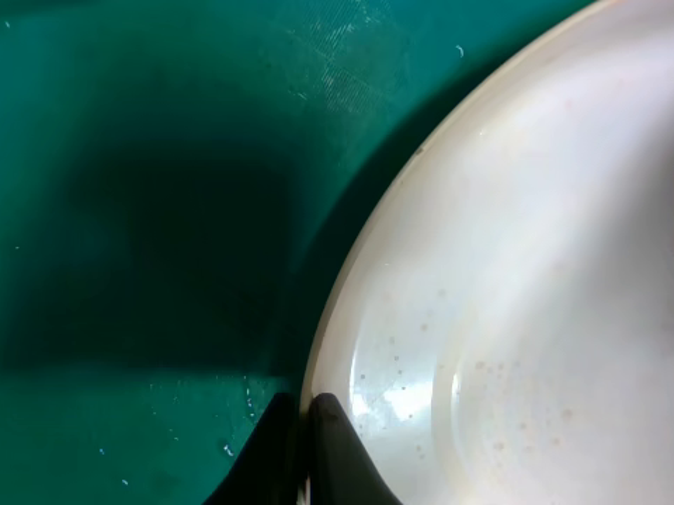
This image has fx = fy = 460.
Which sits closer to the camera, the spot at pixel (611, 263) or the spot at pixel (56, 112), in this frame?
the spot at pixel (56, 112)

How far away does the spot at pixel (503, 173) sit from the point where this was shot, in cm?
~10.2 centimetres

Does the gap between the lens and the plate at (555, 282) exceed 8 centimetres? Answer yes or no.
yes

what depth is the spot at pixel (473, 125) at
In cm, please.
~9.9 centimetres

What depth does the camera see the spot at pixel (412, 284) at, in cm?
~10.4 centimetres

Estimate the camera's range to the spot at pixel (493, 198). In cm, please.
~10.3 centimetres

